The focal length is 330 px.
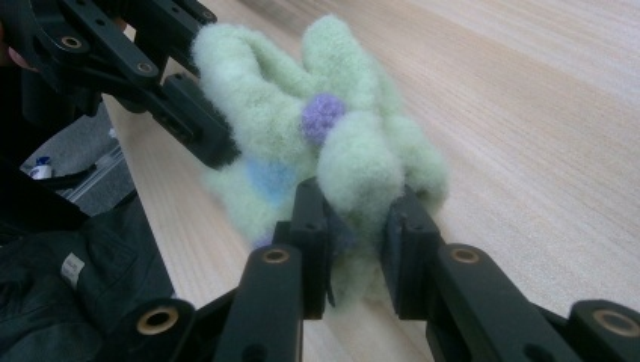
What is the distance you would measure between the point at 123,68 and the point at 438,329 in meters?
0.129

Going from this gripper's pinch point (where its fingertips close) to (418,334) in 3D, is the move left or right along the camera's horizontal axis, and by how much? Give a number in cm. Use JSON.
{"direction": "right", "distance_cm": 2.5}

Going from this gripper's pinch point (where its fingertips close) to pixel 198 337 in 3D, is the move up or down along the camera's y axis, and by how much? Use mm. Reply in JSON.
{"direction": "down", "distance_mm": 21}

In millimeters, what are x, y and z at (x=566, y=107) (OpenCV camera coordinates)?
(96, -28, 126)

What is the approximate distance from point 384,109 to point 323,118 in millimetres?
21

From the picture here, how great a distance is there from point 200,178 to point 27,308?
0.229 meters

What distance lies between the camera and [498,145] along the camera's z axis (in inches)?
5.08

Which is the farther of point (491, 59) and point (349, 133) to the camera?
point (491, 59)

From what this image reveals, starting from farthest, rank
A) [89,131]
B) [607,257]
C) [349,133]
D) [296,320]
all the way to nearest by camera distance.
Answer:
[89,131] → [607,257] → [349,133] → [296,320]

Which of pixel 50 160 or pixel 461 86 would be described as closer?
pixel 461 86

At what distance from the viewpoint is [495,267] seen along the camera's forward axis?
2.53 inches

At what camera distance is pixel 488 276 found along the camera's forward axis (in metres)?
0.061

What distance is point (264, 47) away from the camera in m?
0.112

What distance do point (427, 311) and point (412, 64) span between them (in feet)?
0.419

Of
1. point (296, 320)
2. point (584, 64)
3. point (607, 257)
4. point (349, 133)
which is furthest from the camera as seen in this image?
point (584, 64)

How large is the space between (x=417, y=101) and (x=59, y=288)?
342 mm

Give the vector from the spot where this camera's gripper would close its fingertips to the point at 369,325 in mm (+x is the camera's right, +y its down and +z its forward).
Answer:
(9, 44, 2)

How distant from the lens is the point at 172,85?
0.122m

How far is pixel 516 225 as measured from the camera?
11.4 cm

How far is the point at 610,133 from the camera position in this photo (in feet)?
0.382

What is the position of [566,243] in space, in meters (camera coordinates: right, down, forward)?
(0.081, 0.020, 0.106)

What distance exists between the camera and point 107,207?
44.41 inches

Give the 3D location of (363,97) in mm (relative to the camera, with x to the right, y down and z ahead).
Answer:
(13, -25, 96)

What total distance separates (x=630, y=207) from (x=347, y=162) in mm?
98

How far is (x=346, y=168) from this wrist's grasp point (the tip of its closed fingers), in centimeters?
3.7

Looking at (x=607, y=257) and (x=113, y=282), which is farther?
(x=113, y=282)

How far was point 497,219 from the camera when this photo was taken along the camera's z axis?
0.384 feet
